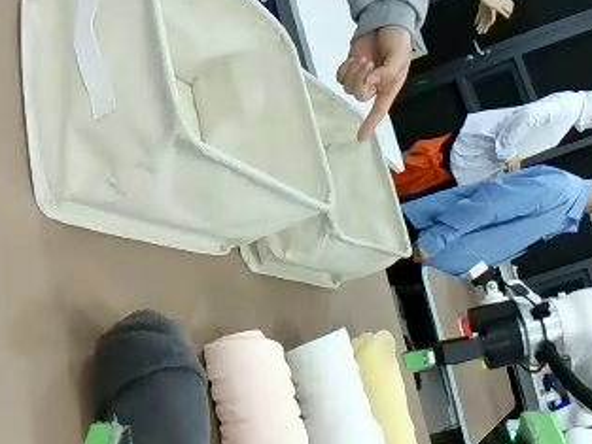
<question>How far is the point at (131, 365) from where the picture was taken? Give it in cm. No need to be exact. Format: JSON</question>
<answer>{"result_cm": 44}</answer>
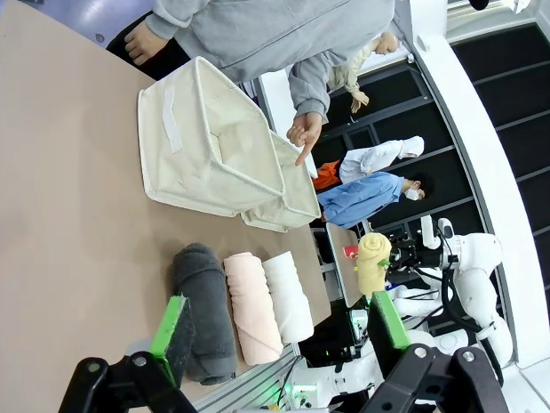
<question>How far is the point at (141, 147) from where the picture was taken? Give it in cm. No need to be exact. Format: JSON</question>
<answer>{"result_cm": 49}</answer>
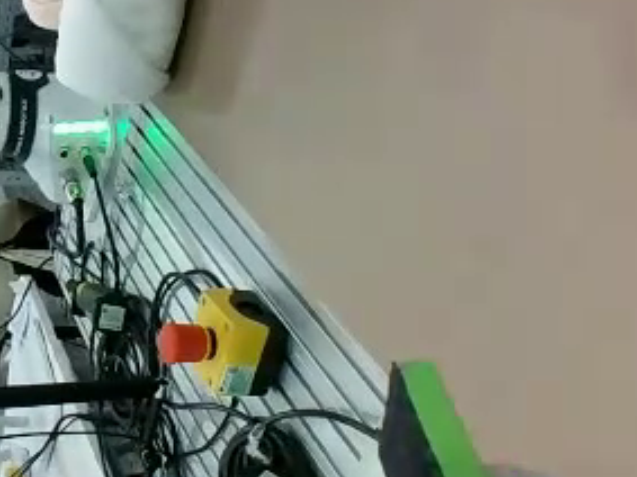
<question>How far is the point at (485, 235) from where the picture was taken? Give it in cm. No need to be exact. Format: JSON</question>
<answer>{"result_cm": 33}</answer>
